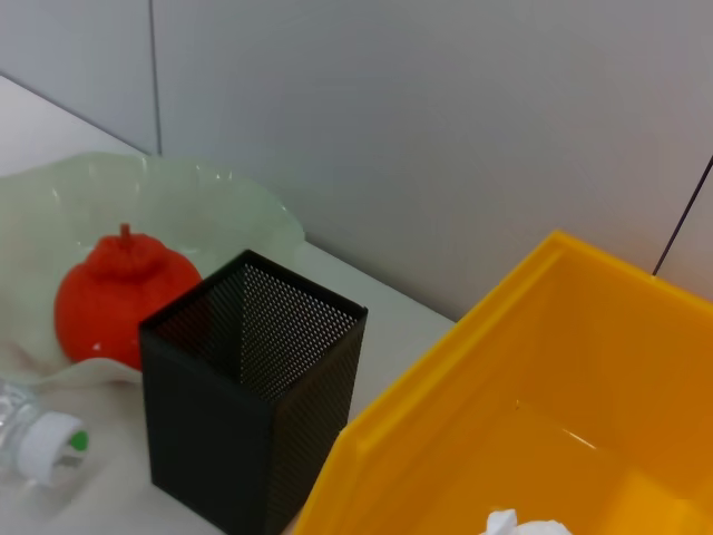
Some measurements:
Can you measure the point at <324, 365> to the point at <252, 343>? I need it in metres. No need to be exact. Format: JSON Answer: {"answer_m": 0.09}
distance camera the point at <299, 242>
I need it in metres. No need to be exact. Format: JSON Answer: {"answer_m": 0.45}
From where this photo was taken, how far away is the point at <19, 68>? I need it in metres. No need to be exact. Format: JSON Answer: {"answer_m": 0.67}
